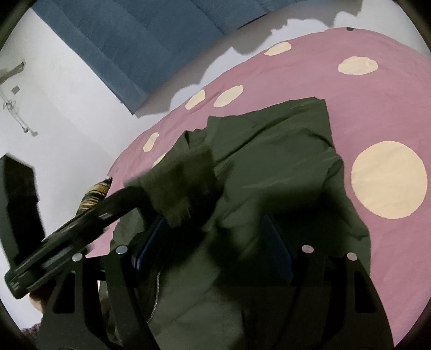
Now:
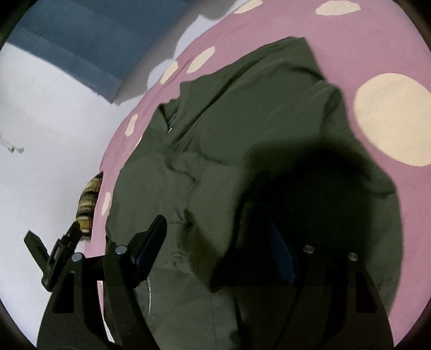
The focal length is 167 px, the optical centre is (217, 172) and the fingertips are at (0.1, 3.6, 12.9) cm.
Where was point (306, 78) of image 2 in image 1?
[320, 143]
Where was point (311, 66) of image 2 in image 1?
[325, 134]
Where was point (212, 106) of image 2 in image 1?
[240, 149]
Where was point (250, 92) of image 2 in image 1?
[275, 146]
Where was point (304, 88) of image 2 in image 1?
[317, 153]
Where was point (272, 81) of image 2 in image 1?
[295, 140]
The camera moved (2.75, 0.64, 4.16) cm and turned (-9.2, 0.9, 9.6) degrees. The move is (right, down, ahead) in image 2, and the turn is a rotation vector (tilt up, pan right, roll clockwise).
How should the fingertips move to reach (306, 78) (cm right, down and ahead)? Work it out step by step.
In image 1: (320, 143)
Lens distortion: too large to triangulate
Estimated depth: about 11.4 cm
Right of the camera: about 7.8 cm
Down from the camera: about -8.4 cm
Offset = (right, down, depth) - fingertips = (7.8, -8.4, 11.4) - (0.1, 3.6, 12.9) = (7.7, -12.0, -1.5) cm
Is that point where the fingertips would close? no
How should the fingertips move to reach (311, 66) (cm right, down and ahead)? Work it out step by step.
In image 1: (325, 134)
Lens distortion: too large to triangulate
Estimated depth: about 11.3 cm
Right of the camera: about 8.7 cm
Down from the camera: about -9.9 cm
Offset = (right, down, depth) - fingertips = (8.7, -9.9, 11.3) - (0.1, 3.6, 12.9) = (8.6, -13.5, -1.6) cm
Is that point where the fingertips would close? no
